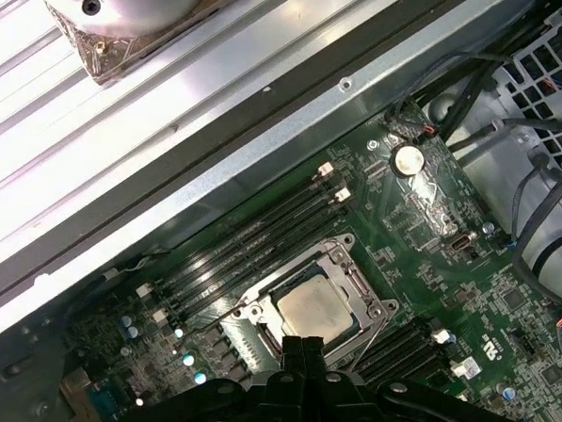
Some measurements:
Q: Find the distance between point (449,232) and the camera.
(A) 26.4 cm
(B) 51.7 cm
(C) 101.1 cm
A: A
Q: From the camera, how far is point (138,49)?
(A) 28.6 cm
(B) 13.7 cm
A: A
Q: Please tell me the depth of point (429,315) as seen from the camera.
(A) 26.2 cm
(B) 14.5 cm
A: A
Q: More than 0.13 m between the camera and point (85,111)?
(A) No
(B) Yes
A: B
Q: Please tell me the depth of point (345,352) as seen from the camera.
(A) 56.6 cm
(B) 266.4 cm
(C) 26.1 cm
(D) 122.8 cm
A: C
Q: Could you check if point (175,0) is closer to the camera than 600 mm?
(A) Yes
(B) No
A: A
